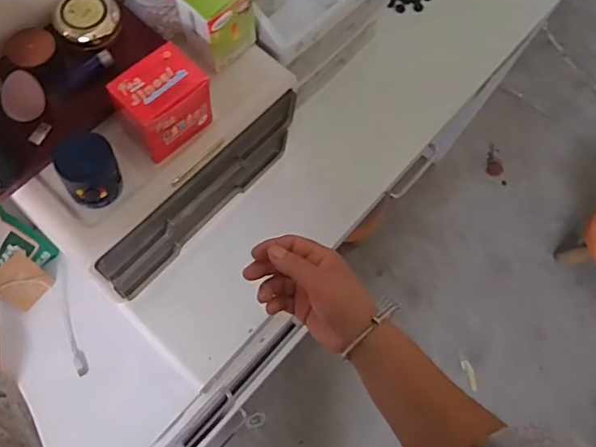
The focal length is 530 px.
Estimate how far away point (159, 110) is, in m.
0.53
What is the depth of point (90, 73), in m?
0.57
